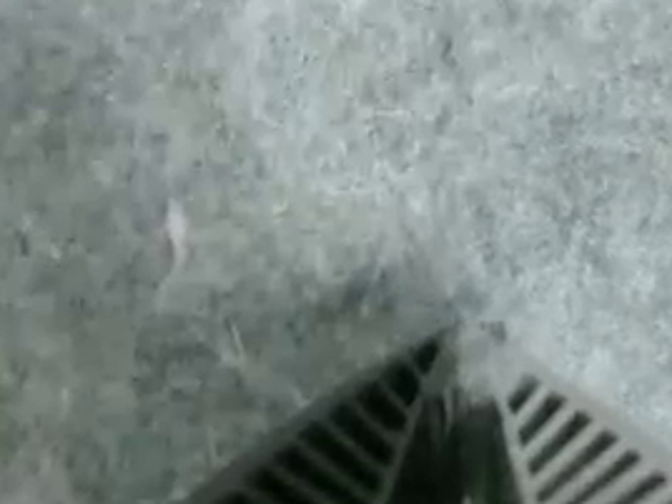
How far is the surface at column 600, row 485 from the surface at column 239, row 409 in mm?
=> 67
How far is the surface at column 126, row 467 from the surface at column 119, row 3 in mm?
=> 66
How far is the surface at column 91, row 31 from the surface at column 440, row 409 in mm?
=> 84
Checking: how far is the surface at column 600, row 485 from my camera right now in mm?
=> 102
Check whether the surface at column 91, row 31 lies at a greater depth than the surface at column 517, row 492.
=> yes
